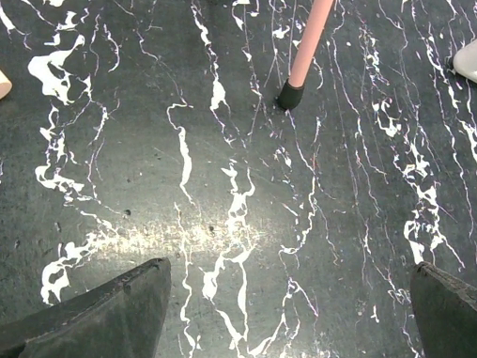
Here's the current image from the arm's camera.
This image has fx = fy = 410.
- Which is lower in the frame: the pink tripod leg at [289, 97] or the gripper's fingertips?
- the gripper's fingertips
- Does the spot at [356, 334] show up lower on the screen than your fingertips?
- yes
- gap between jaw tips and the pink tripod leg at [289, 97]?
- 253 millimeters
